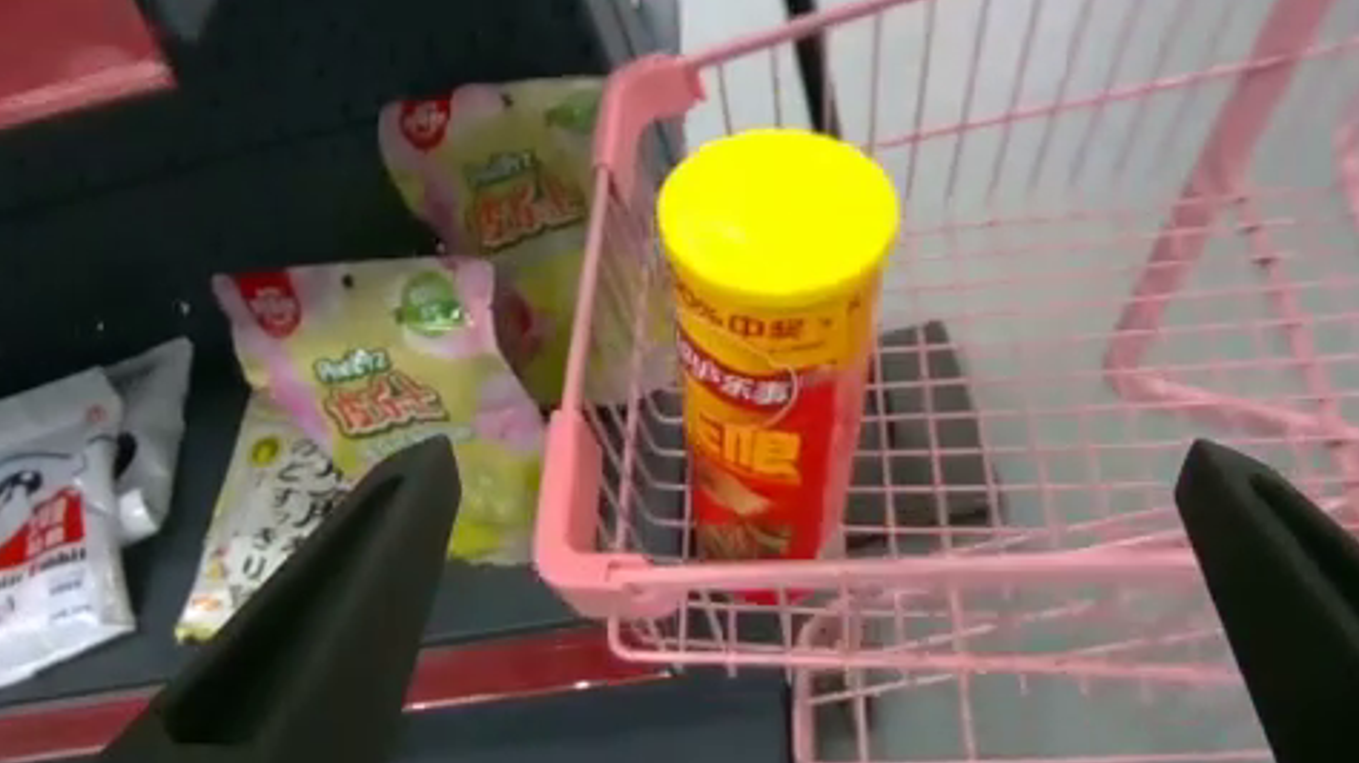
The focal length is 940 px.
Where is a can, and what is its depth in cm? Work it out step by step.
Location: (775, 202)
Edges: (678, 344), (873, 344)
Span in pixels = 873 - 678 = 195 px
Actual span ≈ 6.1 cm
Depth = focal length × actual span / span in pixels = 940 × 6.1 / 195 = 29.4 cm
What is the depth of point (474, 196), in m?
0.57
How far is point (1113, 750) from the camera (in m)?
0.97
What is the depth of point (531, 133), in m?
0.54
